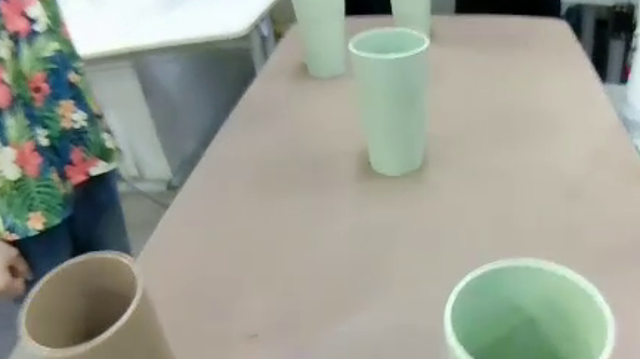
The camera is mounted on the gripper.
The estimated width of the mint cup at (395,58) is 7 cm.
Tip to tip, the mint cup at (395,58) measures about 18 cm.
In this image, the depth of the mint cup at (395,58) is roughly 53 cm.
